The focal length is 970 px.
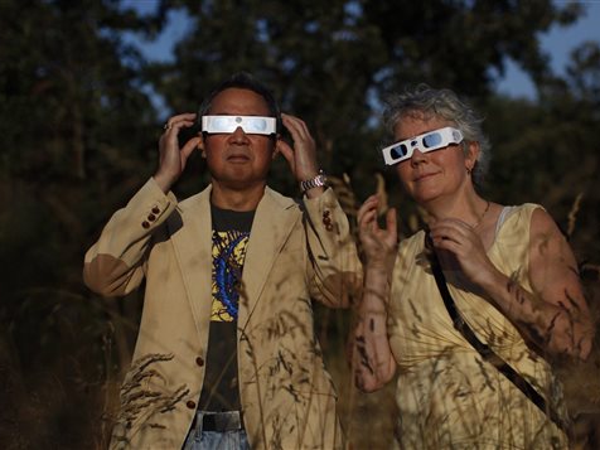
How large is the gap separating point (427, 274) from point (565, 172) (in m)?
15.8

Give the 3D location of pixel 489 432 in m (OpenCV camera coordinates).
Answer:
(0.55, 0.61, 2.82)

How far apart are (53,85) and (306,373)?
805cm

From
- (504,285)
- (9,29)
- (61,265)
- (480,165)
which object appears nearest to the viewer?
(504,285)

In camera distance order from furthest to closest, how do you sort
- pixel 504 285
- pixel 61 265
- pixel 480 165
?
1. pixel 61 265
2. pixel 480 165
3. pixel 504 285

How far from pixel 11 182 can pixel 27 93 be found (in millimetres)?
1014

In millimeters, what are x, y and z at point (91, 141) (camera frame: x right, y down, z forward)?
(-2228, -889, 10391)

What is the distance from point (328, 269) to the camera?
3258 mm

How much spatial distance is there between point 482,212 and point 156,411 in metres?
1.24

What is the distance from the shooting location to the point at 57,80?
1047cm

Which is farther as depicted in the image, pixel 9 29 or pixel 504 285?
pixel 9 29

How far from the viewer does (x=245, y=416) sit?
305 centimetres

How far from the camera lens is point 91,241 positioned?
9.60 metres

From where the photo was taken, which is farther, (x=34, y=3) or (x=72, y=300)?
(x=34, y=3)

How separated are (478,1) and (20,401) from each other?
1032cm

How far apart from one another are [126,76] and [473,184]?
26.4 feet

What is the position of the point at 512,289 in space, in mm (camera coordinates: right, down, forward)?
(604, 183, 2742)

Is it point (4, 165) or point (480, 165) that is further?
point (4, 165)

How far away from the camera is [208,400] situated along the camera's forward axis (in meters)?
3.12

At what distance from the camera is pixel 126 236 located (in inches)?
127

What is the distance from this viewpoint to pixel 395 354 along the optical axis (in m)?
3.09

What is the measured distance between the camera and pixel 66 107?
1042 centimetres

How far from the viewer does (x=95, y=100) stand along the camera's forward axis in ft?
34.5
